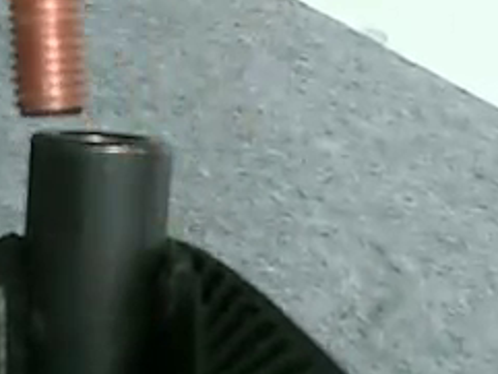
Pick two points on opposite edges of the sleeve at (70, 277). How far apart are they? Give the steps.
Physical size ≈ 1.8 cm
Opposite edges: (19, 273), (157, 285)
Size in the image = √((157 - 19)² + (285 - 273)²) = 139 px
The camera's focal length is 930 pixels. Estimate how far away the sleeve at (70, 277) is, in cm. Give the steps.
Distance = focal length · physical size / size in the image = 930 · 1.8 / 139 = 12.0 cm
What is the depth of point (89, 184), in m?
0.120
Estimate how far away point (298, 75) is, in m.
0.440
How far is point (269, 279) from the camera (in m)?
0.313
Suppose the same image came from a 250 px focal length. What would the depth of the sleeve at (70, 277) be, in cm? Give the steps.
Distance = focal length · physical size / size in the image = 250 · 1.8 / 139 = 3.2 cm
